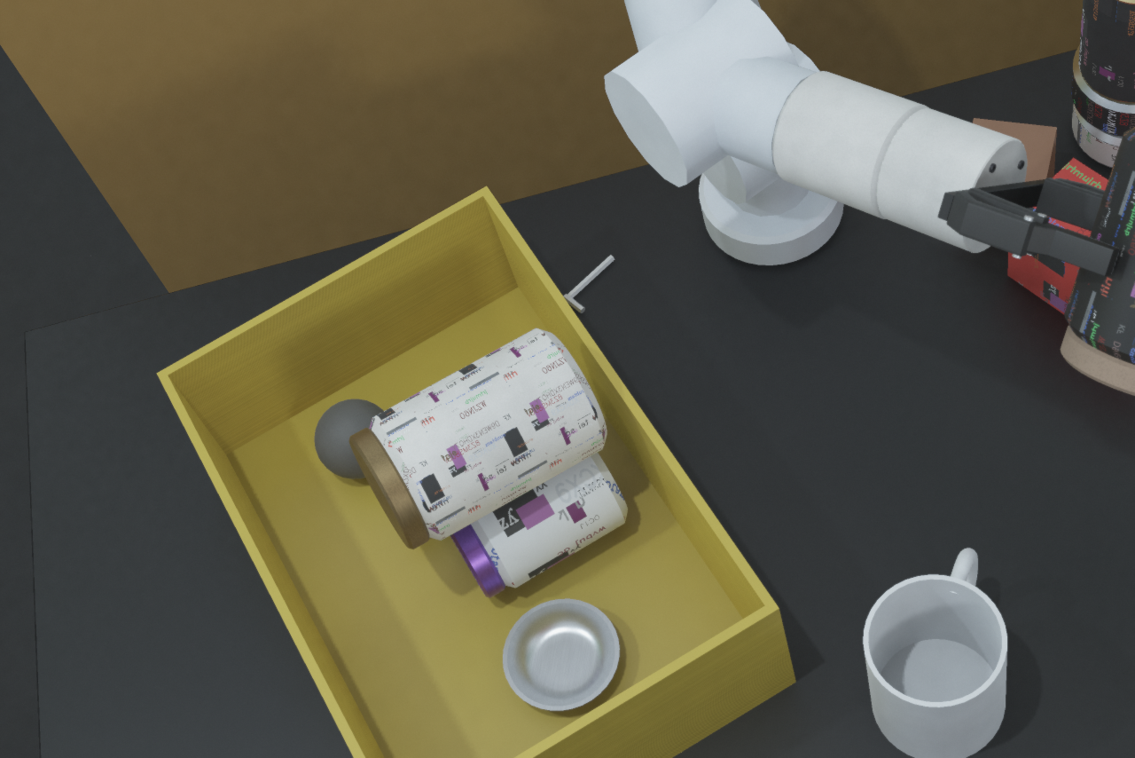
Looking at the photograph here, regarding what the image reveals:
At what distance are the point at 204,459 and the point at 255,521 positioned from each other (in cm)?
8.1

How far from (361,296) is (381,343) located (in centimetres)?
6.2

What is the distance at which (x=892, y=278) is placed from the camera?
1.35m

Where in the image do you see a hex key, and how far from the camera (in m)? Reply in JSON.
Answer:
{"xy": [585, 283], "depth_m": 1.393}

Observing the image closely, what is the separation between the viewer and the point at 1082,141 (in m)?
1.36

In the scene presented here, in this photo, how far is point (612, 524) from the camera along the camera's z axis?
1250 millimetres

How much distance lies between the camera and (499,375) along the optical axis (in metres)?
1.18

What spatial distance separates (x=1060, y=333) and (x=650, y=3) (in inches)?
16.12

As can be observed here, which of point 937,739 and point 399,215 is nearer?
point 937,739

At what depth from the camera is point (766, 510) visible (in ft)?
4.19

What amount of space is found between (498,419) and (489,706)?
0.20 metres

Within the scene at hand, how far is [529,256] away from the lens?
1271 millimetres

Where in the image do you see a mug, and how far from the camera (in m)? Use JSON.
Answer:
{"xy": [937, 663], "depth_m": 1.196}

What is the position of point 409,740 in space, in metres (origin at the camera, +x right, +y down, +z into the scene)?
(-0.104, 0.238, 1.239)

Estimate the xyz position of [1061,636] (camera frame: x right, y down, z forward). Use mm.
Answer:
(314, 163, 1194)

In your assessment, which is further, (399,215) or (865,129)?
(399,215)

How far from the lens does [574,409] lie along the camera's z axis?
1173mm

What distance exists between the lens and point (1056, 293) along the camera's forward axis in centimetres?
129.5

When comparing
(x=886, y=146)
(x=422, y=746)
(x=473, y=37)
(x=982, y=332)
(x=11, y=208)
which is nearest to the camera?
(x=886, y=146)
